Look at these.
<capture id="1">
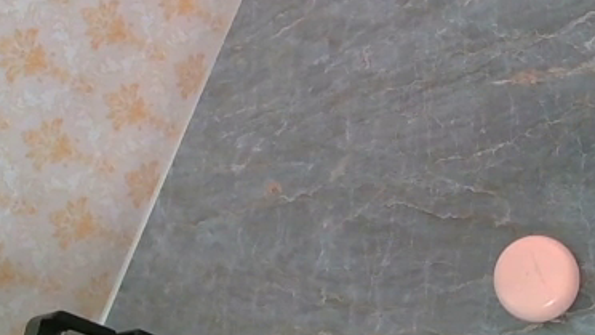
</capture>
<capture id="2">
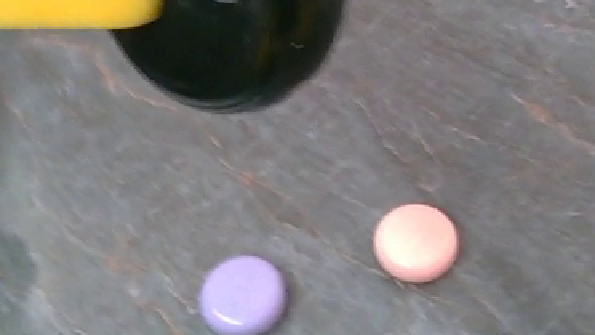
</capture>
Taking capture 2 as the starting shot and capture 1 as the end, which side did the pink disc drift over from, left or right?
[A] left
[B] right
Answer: [A]
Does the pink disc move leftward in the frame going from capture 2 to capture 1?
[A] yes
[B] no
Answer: [B]
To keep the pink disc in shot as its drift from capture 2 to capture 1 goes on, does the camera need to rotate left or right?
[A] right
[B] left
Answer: [A]
